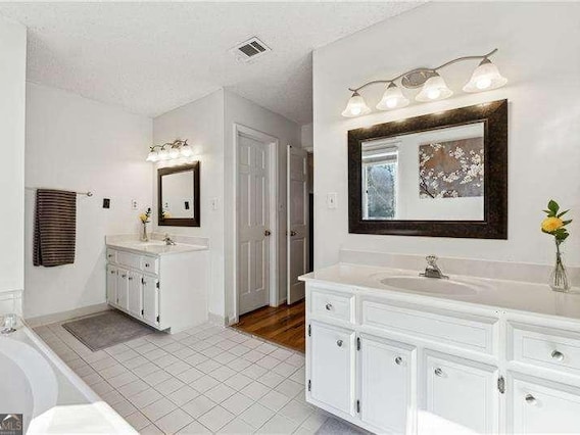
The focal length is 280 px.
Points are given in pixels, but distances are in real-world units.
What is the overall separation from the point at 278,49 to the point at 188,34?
2.18 ft

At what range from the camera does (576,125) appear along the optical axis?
4.34 ft

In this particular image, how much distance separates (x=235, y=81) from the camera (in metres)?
2.73

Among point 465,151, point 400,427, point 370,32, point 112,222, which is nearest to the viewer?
point 400,427

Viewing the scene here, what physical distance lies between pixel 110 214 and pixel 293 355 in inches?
105

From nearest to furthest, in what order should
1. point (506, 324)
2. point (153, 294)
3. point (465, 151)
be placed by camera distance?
point (506, 324)
point (465, 151)
point (153, 294)

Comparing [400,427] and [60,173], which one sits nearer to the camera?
[400,427]

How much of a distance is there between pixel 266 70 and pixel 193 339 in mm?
2573

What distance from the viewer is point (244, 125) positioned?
3131mm

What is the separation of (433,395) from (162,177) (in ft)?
11.5

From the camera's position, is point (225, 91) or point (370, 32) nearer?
point (370, 32)

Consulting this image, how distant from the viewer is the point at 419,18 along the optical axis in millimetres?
1718

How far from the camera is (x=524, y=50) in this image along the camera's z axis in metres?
1.43

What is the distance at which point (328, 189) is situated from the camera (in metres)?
2.07

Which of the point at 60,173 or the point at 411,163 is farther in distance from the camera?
the point at 60,173

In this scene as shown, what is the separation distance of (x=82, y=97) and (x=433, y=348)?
3973 millimetres

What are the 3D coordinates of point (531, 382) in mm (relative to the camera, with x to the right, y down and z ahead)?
(882, 603, 1039)

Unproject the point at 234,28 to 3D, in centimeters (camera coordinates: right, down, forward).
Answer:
(-39, -132, 194)

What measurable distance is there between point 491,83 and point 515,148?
35cm

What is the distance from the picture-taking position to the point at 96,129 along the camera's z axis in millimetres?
3213

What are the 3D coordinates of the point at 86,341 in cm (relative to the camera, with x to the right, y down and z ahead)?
(-185, 113, 252)

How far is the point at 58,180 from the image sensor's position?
116 inches

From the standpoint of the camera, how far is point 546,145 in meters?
1.38
